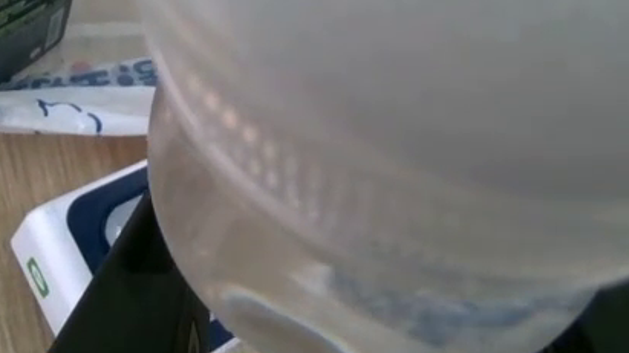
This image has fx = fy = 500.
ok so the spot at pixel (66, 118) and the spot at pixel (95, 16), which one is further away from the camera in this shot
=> the spot at pixel (95, 16)
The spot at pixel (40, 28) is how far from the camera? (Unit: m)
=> around 0.243 meters
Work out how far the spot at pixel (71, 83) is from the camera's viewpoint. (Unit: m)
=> around 0.273 meters
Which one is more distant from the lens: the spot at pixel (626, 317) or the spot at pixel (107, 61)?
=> the spot at pixel (107, 61)
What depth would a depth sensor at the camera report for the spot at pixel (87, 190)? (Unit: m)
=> around 0.214 meters
